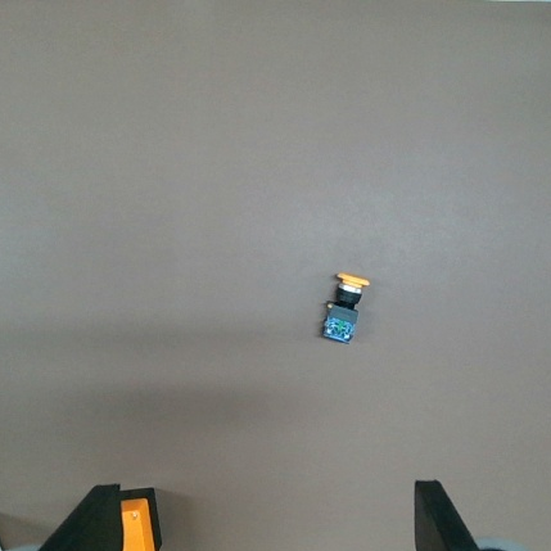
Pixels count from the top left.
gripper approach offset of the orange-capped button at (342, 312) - 16.3 in
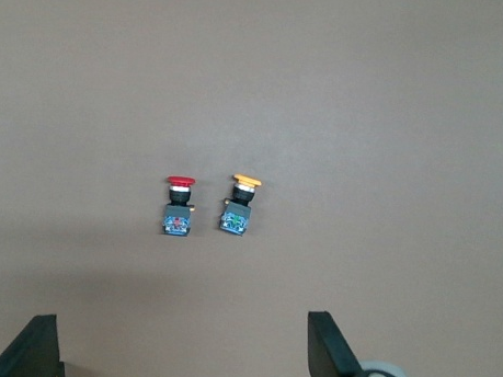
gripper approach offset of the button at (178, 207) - 15.6 in
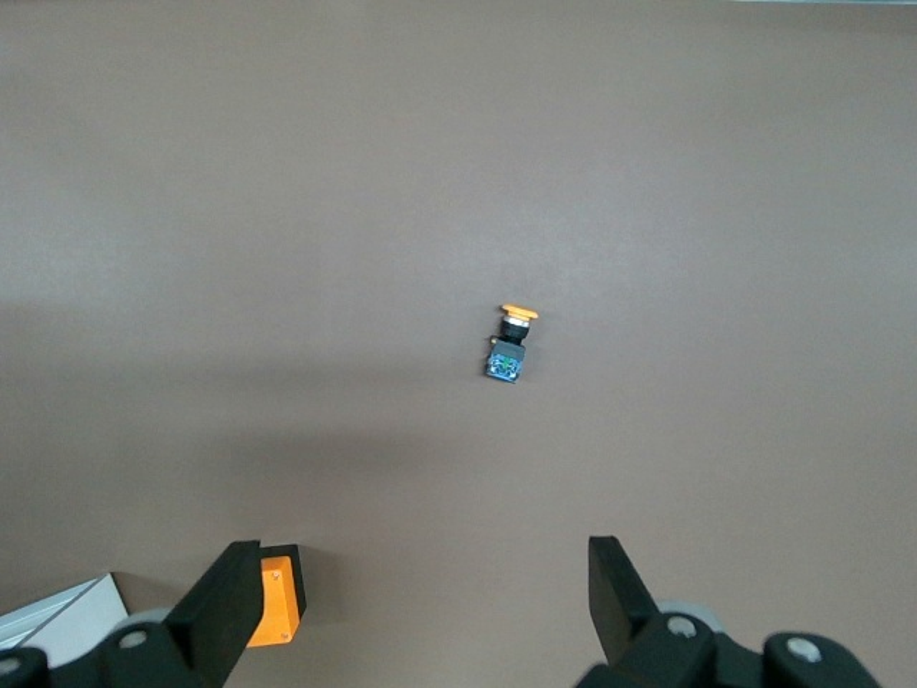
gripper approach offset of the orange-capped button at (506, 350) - 16.3 in
